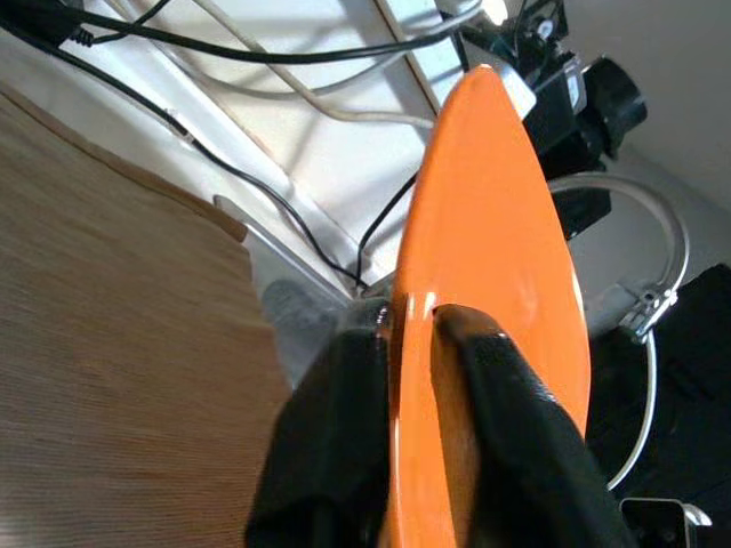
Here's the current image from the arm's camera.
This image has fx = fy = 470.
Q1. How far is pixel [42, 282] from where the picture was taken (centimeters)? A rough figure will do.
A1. 18 cm

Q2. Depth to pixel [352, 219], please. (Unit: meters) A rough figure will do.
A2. 0.56 m

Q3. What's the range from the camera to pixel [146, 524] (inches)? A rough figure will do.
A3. 6 in

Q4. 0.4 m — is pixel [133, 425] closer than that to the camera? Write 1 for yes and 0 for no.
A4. 1

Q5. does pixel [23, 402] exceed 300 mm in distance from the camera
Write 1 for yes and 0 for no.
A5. 0

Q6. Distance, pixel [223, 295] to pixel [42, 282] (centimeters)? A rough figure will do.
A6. 12 cm

